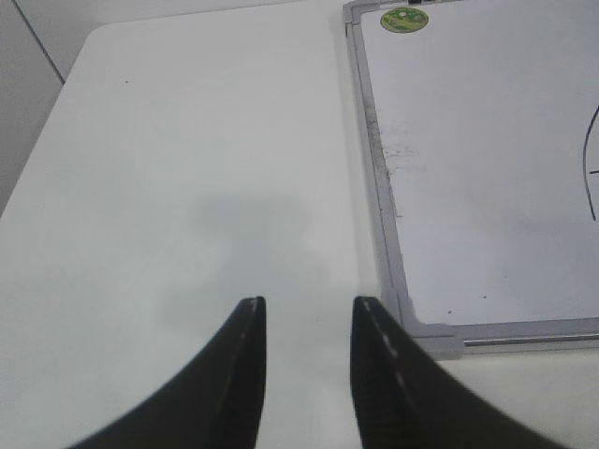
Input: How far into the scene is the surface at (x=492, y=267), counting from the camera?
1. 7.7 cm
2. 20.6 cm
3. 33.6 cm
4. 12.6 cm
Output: 3. 33.6 cm
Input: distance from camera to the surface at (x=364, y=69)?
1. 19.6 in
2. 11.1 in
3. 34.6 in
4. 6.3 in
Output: 1. 19.6 in
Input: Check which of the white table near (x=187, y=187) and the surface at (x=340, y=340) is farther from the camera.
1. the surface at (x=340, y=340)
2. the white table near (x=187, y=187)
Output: 2. the white table near (x=187, y=187)
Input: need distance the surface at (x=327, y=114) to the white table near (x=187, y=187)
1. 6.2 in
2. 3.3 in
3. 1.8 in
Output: 1. 6.2 in
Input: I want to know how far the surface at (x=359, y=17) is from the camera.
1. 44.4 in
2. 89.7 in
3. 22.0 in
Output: 3. 22.0 in
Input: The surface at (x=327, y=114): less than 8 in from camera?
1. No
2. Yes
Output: 1. No
